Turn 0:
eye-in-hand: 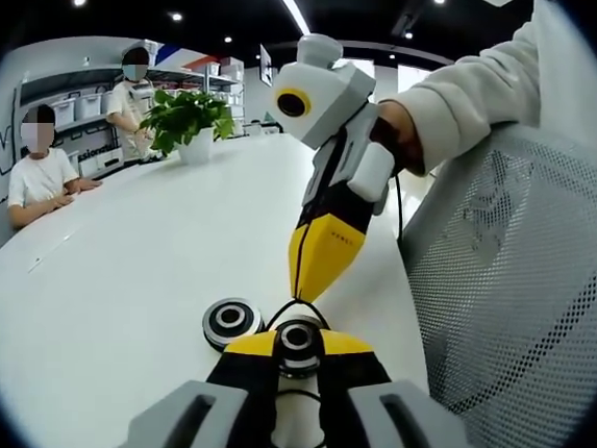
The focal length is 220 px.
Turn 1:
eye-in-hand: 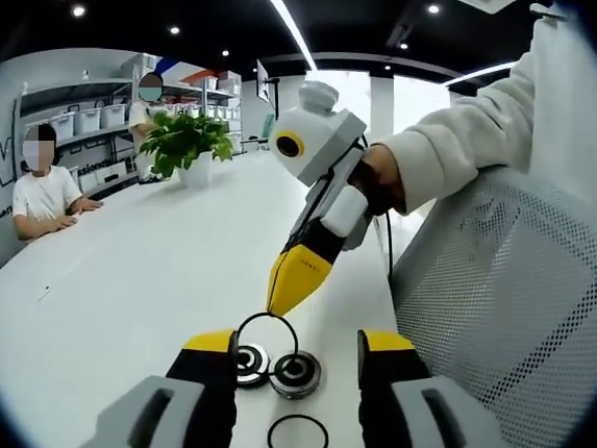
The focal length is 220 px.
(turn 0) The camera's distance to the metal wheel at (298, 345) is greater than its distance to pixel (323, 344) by 0.027m.
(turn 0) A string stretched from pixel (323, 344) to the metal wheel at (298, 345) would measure 0.034m.
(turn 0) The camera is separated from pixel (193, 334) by 0.137m.
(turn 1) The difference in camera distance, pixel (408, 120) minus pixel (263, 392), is 4.343m.
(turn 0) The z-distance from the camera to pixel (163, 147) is 0.646m.
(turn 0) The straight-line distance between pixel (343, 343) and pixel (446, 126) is 0.202m.
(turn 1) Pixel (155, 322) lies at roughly 0.198m from the camera.
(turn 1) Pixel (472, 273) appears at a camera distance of 0.160m.
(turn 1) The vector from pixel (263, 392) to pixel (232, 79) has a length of 4.657m.
